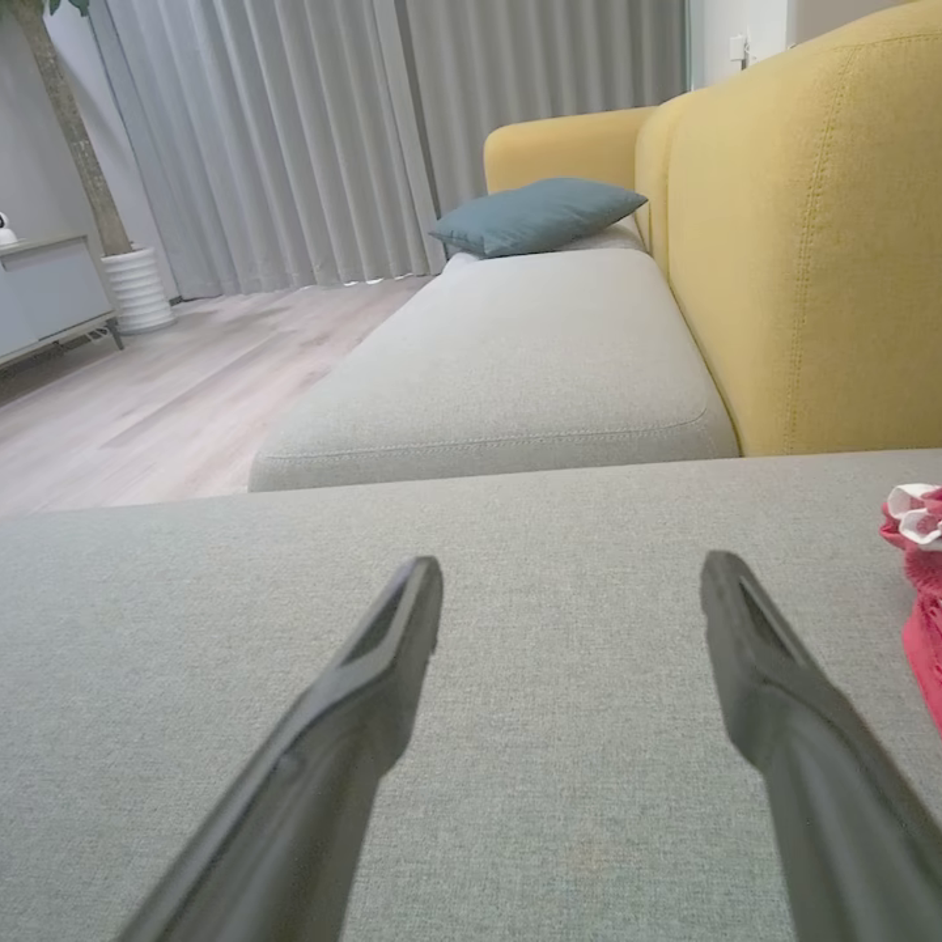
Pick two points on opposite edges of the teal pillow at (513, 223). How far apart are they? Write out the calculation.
True size ≈ 53.0 cm
Edge pixels: (445, 243), (631, 191)
Size in the image = √((631 − 445)² + (243 − 191)²) = 193 px
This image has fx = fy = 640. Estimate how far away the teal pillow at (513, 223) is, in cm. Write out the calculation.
Distance = focal length × true size / size in the image = 640 × 53.0 / 193 = 175.8 cm
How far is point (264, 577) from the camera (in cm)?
40.7
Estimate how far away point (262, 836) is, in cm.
6.2
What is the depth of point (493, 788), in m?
0.259
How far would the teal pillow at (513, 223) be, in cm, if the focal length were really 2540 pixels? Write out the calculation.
Distance = focal length × true size / size in the image = 2540 × 53.0 / 193 = 697.5 cm
